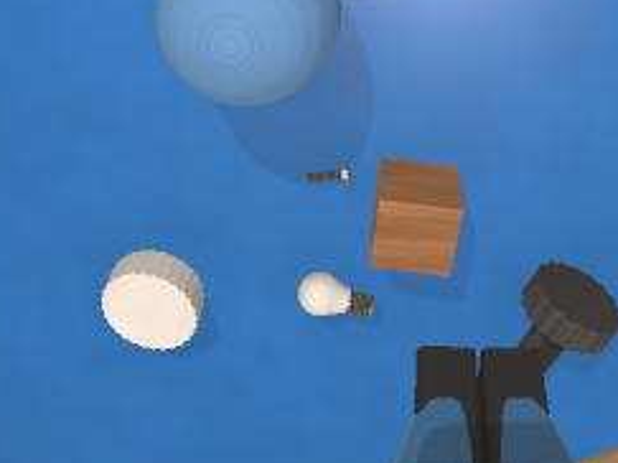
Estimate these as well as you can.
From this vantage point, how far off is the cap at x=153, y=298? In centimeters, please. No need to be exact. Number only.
37
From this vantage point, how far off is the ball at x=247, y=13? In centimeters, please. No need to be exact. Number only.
23
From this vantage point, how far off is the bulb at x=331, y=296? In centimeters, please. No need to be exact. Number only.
36
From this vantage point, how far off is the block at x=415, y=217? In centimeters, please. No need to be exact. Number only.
31
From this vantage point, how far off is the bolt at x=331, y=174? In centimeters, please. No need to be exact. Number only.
33
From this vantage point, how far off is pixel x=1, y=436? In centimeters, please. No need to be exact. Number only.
48
